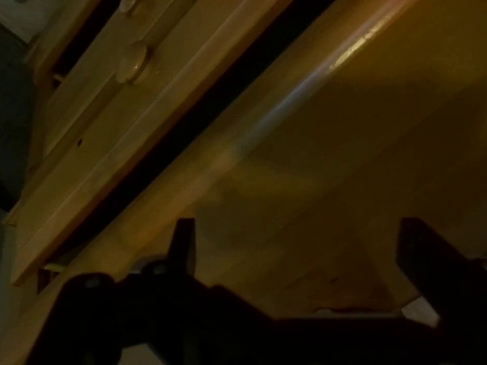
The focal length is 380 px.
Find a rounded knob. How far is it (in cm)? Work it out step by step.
Location: (136, 52)
Edge pixels: (126, 83), (140, 42)
Apparent span = √((140 − 126)² + (83 − 42)²) = 43 px
Physical span ≈ 4.3 cm
Distance = focal length × physical span / apparent span = 380 × 4.3 / 43 = 38.0 cm
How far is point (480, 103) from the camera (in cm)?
23.9
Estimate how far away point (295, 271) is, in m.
0.34
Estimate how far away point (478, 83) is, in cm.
22.6
